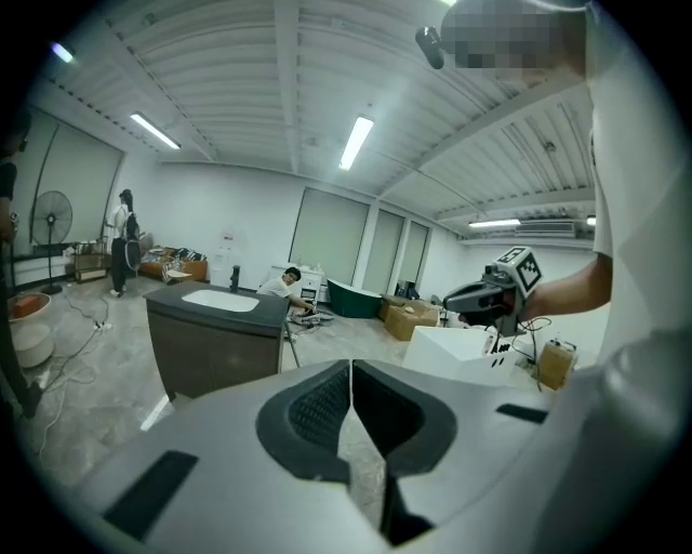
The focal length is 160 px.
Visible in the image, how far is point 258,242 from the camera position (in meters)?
3.275

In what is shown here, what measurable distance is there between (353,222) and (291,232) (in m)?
1.464

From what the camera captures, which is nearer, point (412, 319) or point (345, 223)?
point (412, 319)

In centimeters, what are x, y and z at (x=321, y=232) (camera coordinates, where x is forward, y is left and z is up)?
(366.9, 64.0, 105.6)

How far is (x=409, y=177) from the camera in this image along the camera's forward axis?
2488mm

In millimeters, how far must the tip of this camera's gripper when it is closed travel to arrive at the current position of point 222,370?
1006

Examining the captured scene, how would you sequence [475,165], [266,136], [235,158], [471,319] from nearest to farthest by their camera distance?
1. [471,319]
2. [475,165]
3. [266,136]
4. [235,158]

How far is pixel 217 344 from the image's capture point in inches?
25.97

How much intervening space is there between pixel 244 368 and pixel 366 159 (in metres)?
3.224

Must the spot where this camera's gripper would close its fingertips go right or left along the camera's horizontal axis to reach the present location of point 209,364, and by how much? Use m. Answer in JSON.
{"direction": "left", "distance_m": 0.760}

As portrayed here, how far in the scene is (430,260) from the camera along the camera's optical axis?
14.305ft

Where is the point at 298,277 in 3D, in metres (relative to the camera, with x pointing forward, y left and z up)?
(2.196, 0.696, 0.001)

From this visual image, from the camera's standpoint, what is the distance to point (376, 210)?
384.4cm

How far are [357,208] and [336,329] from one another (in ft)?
9.297

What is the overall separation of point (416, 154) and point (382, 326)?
316.5cm

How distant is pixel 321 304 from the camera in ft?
12.398

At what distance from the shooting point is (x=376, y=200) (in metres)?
3.801

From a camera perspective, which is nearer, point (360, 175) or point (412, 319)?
point (412, 319)

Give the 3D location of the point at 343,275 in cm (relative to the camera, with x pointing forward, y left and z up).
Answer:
(396.8, 14.7, 5.4)

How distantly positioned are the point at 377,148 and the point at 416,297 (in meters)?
3.491

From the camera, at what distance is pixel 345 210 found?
12.234 ft

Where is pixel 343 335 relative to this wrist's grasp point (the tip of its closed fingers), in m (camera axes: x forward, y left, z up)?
(2.368, 0.103, -0.866)

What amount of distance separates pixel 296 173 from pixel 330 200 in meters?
0.966

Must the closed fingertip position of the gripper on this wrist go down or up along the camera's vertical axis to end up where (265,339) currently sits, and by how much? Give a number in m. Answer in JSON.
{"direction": "down", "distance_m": 0.252}

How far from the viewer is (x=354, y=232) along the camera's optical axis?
386.9 cm

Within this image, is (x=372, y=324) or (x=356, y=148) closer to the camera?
(x=356, y=148)

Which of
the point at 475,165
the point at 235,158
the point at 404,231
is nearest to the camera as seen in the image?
the point at 475,165
